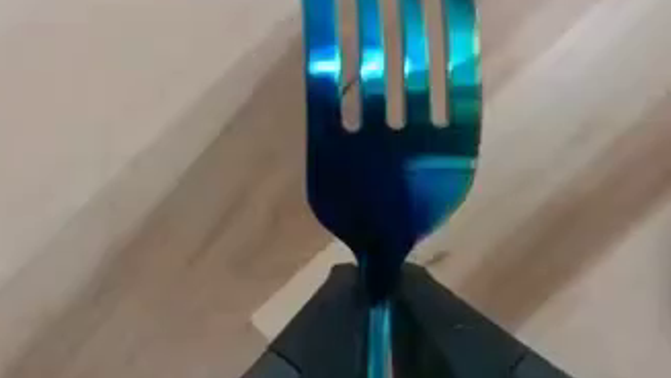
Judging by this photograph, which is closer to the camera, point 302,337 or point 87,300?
point 302,337

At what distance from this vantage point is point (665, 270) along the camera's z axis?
15.4 centimetres

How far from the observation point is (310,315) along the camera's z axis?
85 millimetres

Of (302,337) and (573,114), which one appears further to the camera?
(573,114)

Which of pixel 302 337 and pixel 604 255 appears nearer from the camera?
pixel 302 337

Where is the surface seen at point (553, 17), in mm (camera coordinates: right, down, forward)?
(49, -38, 149)

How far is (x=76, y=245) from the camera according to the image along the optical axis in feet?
0.49

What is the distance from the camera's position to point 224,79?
0.15 metres

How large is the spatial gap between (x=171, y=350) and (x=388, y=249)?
76 mm

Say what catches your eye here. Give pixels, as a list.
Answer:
- fork (378, 33)

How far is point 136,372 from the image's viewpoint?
0.499ft

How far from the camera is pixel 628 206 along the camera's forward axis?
15.3 cm

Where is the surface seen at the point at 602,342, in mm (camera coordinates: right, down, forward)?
(62, 35, 155)

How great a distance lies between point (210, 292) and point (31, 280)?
41mm

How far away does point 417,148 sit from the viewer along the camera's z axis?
0.310 feet

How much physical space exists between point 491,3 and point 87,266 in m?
0.11

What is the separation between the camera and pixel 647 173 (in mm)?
152

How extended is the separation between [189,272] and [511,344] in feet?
0.30
